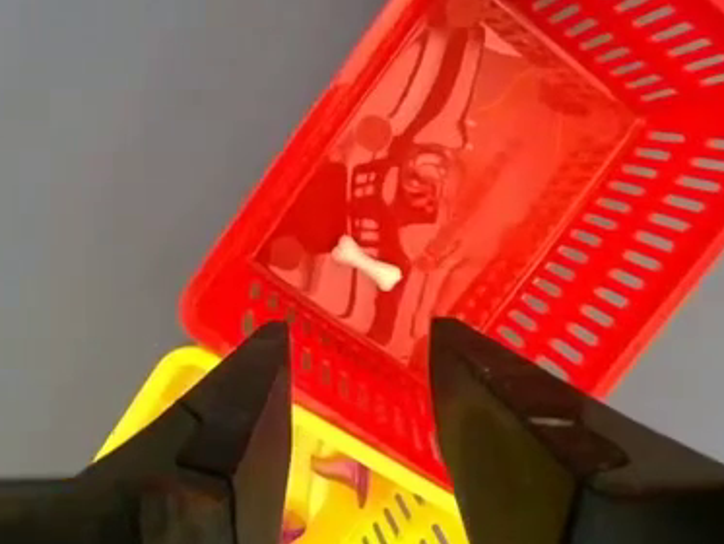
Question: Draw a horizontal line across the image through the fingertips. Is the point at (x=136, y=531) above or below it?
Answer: below

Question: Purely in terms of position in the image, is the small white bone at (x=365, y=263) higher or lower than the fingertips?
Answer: higher

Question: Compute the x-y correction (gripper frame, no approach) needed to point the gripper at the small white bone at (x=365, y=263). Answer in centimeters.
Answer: right 1.3 cm, down 2.4 cm

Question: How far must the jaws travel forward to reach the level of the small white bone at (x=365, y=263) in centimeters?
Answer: 10.6 cm

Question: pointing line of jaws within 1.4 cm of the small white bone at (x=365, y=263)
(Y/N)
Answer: N

